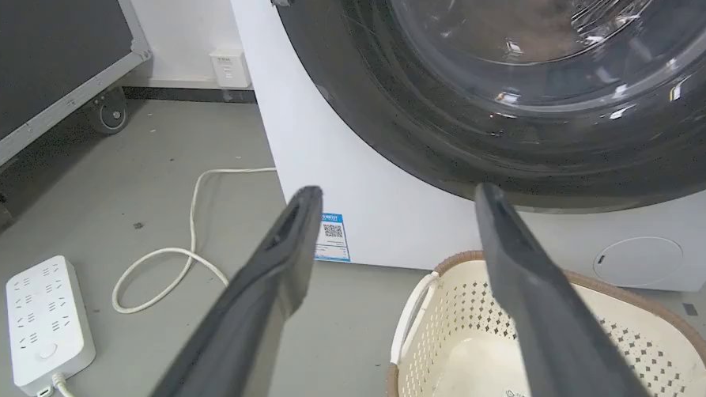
Given the machine at [391, 221] and the black wheeled flight case at [4, 31], the farther one from the lens is the black wheeled flight case.
The segment joining pixel [35, 271] and the black wheeled flight case at [4, 31] has a length of 45.8cm.
Given pixel [511, 123] and pixel [578, 216], the farther one from the lens is pixel [578, 216].
Along the camera's viewing axis, pixel [281, 108] is 46.1cm out.
The camera sees pixel [35, 86] at a depth of 83.8cm.
distance from the machine at [391, 221] to pixel [39, 73] is roughly 81.7cm
Measured point to point, pixel [578, 216] and pixel [281, 108] are 39.6cm apart.
Pixel [39, 73] appears at a camera distance of 84.3cm.
